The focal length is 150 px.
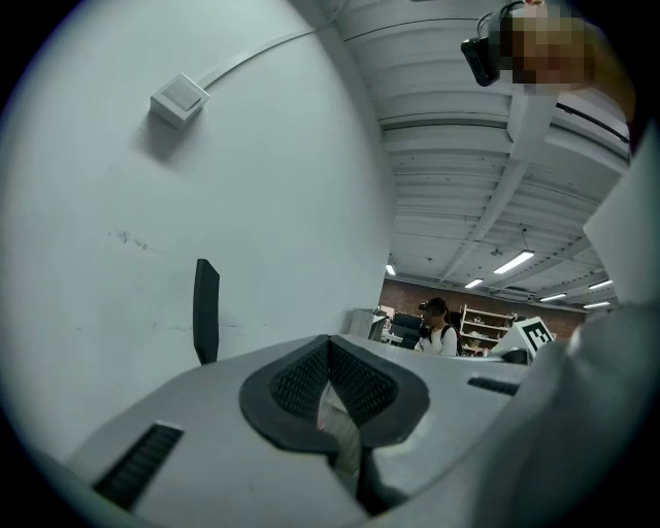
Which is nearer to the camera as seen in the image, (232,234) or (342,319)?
(232,234)

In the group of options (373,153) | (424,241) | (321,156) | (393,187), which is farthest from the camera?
(424,241)

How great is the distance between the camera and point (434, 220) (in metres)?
2.26

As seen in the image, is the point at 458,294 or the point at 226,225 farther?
the point at 458,294

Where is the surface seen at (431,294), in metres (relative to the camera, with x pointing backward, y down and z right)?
(-5.179, 1.220, 3.847)

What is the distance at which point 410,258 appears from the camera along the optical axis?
4166 mm

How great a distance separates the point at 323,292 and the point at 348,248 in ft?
0.98

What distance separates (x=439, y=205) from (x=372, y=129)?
158.1 cm

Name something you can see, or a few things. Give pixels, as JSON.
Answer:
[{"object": "nozzle", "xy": [207, 310]}]

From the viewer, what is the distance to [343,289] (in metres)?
0.90

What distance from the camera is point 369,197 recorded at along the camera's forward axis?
41.27 inches

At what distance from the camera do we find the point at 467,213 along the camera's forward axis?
178.3cm

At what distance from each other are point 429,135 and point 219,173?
147.8 cm

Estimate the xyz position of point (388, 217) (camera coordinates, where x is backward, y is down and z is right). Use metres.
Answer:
(-1.597, -0.491, 0.642)

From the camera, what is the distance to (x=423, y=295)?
5.28 meters

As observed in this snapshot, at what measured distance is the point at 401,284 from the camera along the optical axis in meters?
5.70

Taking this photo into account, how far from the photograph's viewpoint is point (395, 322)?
3.24 metres

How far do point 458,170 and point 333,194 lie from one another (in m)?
1.63
